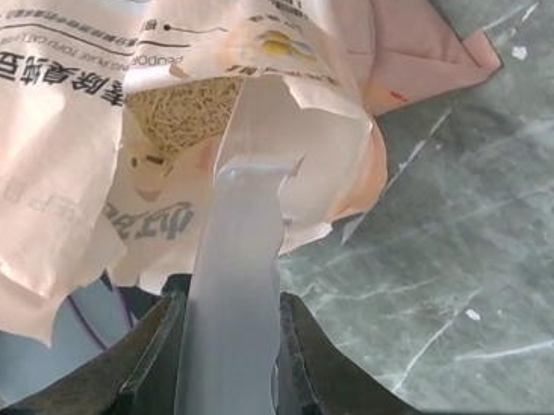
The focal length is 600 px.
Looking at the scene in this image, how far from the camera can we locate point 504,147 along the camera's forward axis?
30.2 centimetres

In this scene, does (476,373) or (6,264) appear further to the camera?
(476,373)

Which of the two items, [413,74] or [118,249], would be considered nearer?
[118,249]

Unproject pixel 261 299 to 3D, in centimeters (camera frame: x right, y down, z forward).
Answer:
(-0.4, 2.2, 13.9)

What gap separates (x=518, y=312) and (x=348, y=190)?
18.3cm

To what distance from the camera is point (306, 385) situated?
88 mm

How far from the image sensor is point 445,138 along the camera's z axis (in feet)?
1.048

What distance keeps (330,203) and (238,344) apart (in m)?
0.062

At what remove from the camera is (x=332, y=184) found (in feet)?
0.593

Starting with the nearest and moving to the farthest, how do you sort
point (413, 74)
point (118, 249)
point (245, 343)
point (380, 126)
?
point (245, 343) < point (118, 249) < point (413, 74) < point (380, 126)

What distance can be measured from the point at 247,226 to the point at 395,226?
8.55 inches

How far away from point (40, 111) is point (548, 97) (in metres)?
0.224

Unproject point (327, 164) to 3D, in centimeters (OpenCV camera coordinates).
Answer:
(1.5, -1.3, 18.1)

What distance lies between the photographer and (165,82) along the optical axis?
0.637 ft

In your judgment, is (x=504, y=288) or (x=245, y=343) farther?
(x=504, y=288)

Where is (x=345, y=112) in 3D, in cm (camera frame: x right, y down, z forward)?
(2.0, -2.7, 17.5)

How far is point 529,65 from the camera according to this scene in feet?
0.936

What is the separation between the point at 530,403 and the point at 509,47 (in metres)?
0.191

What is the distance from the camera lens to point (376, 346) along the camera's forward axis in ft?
1.260

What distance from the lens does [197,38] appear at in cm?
19.8

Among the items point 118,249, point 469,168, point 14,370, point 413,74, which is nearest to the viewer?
point 118,249

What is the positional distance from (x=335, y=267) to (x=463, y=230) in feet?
0.302

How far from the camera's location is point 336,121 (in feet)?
0.596
